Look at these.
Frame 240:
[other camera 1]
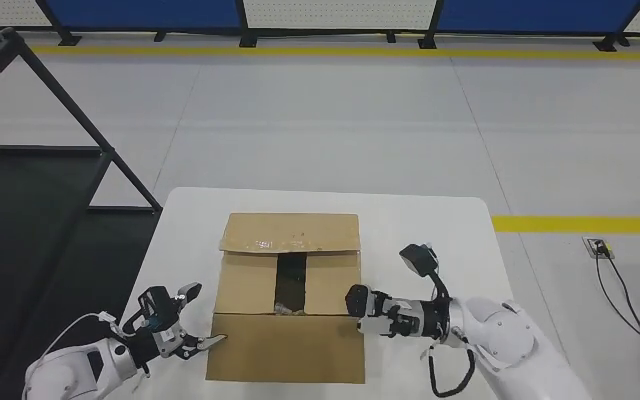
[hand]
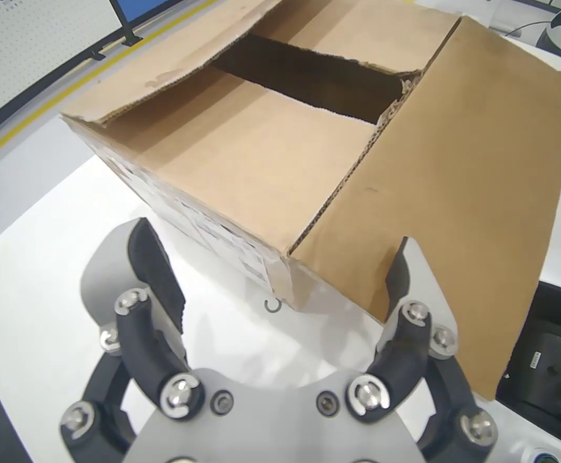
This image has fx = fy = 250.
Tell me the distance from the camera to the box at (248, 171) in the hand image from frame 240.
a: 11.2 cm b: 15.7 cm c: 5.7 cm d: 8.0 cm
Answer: b: 15.7 cm
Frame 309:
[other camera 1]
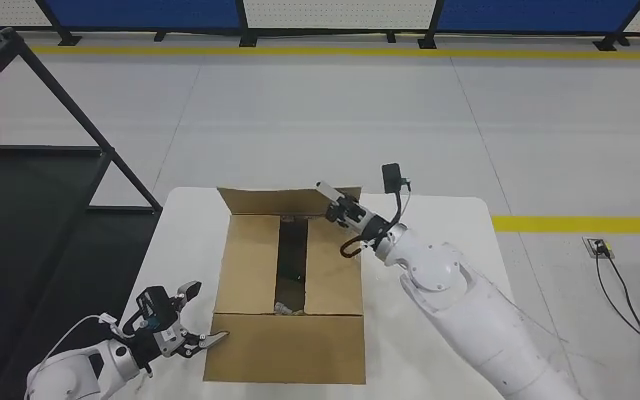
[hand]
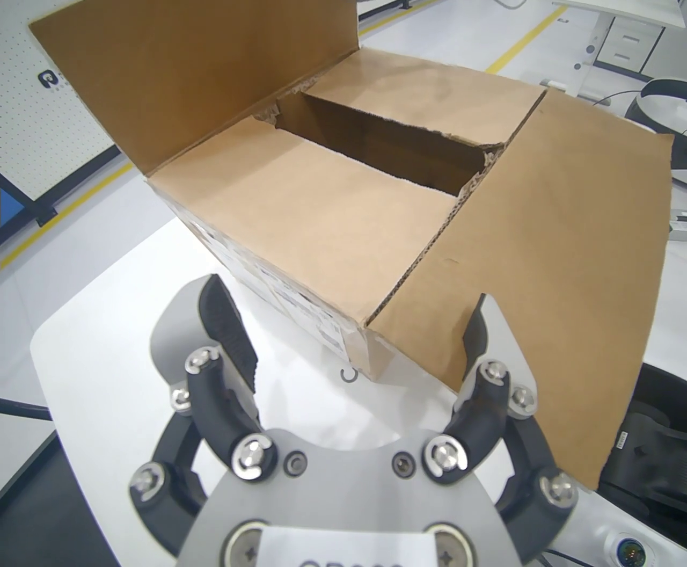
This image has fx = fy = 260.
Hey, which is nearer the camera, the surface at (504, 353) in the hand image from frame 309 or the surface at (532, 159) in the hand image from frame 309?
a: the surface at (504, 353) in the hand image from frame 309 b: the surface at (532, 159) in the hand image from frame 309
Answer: a: the surface at (504, 353) in the hand image from frame 309
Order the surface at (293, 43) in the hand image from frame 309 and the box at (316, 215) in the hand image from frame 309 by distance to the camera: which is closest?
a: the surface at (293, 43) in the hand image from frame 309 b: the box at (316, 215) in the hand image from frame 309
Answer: b: the box at (316, 215) in the hand image from frame 309
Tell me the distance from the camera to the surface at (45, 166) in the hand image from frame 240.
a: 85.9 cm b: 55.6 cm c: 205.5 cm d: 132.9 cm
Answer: d: 132.9 cm
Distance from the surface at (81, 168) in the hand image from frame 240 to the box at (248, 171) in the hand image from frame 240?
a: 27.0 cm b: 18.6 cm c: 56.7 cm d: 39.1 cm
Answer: d: 39.1 cm
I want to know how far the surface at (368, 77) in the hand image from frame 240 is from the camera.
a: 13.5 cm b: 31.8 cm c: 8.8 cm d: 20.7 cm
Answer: b: 31.8 cm
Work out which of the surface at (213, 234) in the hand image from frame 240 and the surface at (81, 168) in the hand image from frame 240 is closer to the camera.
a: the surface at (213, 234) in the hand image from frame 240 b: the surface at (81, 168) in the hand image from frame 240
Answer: a: the surface at (213, 234) in the hand image from frame 240
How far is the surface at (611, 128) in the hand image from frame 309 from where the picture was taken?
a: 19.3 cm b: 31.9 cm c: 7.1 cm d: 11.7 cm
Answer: a: 19.3 cm
